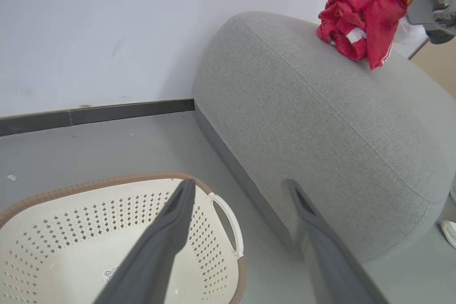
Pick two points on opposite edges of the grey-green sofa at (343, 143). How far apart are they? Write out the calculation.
Physical size ≈ 53.5 cm
Edges: (194, 89), (451, 183)
Apparent size = √((451 − 194)² + (183 − 89)²) = 274 px
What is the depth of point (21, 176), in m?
0.395
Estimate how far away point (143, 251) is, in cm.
6.8
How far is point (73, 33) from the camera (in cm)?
36.4
